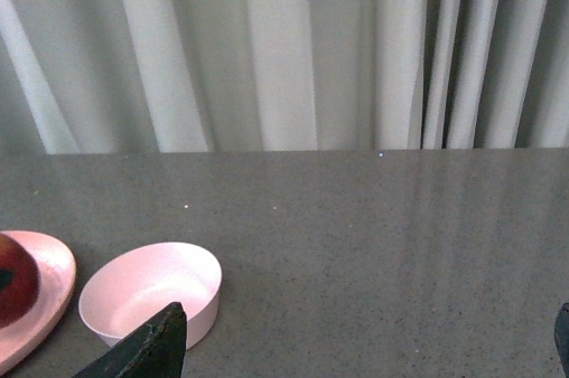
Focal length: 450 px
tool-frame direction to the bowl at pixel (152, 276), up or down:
down
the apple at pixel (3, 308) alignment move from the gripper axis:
left 28 centimeters, then down 18 centimeters
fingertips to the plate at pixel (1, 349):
left 29 centimeters, then down 22 centimeters, then forward 19 centimeters
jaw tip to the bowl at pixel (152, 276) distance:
39 centimeters
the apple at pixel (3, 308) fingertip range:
39 centimeters
